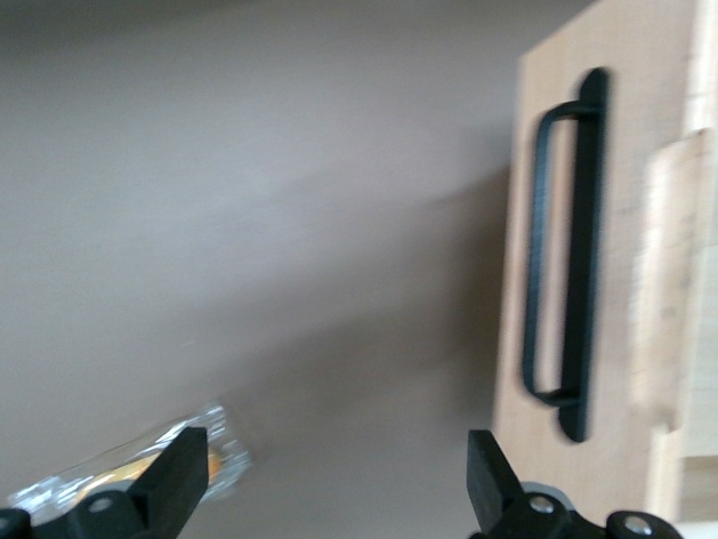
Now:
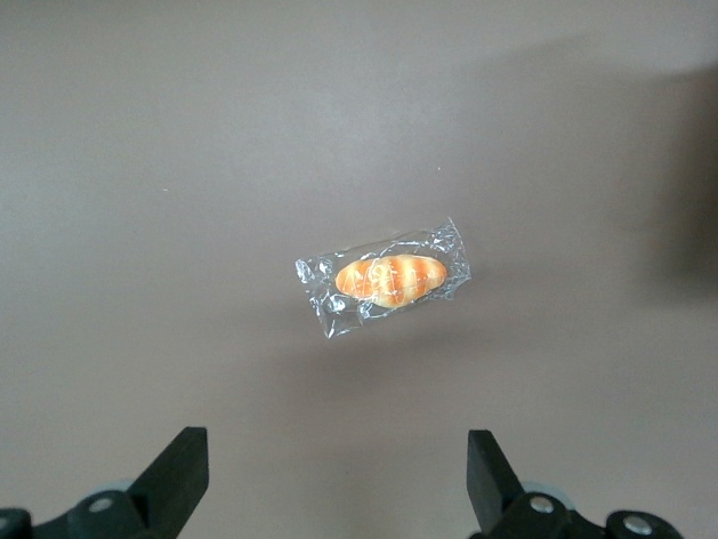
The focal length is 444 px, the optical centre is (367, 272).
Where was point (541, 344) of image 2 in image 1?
[354, 514]
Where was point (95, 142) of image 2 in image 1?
out of view
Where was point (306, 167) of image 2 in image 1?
[9, 371]
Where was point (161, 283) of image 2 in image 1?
out of view
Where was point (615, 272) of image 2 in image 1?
[420, 416]
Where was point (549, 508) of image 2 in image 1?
on the gripper
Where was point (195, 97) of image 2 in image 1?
out of view
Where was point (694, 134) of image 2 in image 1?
[471, 257]
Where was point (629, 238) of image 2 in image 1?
[427, 377]
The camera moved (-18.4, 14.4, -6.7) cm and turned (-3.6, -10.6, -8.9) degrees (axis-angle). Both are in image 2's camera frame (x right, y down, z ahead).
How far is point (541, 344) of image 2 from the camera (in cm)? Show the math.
Same point in image 1: (354, 514)
Lens distortion: small
Without the rotation = (354, 514) rotated by (3.6, 10.6, 8.9) degrees = (401, 481)
Parallax in x = 401 - 541 = -140 px
Pixels from centre = 401 - 367 = 34 px
Depth = (focal length × move right - pixels from centre × move ahead) / parallax = (444 × (-18.4) - 34 × (-6.7)) / (-140) = (-8169.6 - (-227.8)) / (-140) = -7941.8 / (-140) = 56.7 cm
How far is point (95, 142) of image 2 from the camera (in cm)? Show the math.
Same point in image 1: out of view, so can't triangulate
Depth by eye ≈ 52.6 cm
